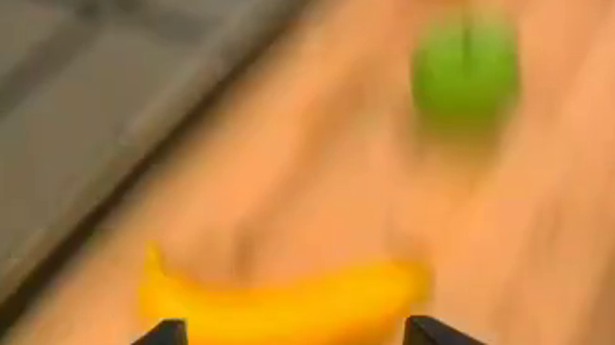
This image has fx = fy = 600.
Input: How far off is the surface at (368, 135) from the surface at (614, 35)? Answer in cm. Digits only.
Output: 23.0
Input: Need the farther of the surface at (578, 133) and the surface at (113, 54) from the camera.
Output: surface at (113, 54)
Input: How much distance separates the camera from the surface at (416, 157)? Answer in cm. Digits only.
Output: 47.4
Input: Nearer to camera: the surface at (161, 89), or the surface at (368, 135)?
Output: surface at (368, 135)
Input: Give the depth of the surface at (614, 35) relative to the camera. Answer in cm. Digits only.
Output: 54.8
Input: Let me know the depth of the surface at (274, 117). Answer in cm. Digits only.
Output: 51.7
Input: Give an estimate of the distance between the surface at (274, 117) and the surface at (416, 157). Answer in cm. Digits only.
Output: 12.5
